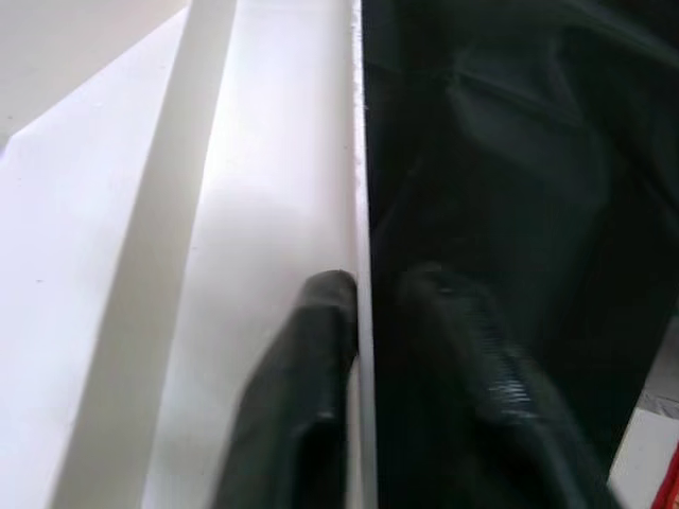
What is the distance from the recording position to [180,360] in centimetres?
13.0

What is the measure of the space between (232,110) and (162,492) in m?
0.137

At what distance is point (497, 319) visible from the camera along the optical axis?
0.070m

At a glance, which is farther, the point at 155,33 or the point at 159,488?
the point at 155,33

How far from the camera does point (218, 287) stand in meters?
0.142

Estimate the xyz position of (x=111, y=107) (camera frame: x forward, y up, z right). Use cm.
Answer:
(17.9, 6.1, -9.6)

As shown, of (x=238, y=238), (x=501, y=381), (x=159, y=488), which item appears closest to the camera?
(x=501, y=381)

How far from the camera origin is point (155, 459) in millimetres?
115

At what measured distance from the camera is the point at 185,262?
14.6 cm

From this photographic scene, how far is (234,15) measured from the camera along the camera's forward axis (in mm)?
186

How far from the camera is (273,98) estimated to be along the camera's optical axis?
0.178 metres

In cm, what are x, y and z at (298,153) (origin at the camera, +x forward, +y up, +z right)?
(16.4, 3.8, -1.7)

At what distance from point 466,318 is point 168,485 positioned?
0.091 meters

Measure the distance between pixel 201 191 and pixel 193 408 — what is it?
78 mm

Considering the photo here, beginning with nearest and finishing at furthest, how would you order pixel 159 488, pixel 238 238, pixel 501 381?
1. pixel 501 381
2. pixel 159 488
3. pixel 238 238

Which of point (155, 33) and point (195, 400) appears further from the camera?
point (155, 33)

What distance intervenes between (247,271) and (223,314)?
1.6 centimetres

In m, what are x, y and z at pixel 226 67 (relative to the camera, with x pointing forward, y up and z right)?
(0.184, 0.079, -0.050)

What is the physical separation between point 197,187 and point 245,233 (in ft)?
0.095

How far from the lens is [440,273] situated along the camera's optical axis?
0.083 meters

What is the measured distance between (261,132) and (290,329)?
4.68 inches

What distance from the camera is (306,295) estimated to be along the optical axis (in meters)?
0.083
